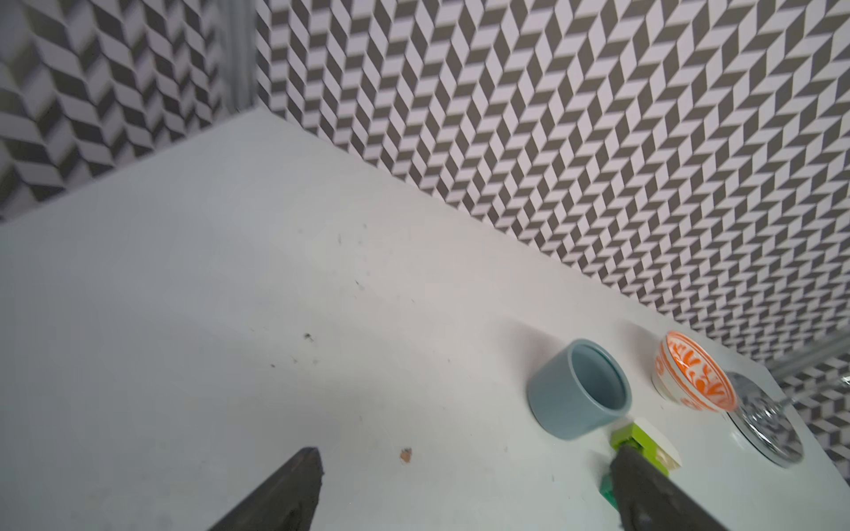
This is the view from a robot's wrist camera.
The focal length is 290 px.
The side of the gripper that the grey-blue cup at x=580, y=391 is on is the right.
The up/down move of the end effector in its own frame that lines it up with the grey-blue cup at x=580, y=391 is 11 cm down.
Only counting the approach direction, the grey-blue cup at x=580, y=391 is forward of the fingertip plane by 13 cm.
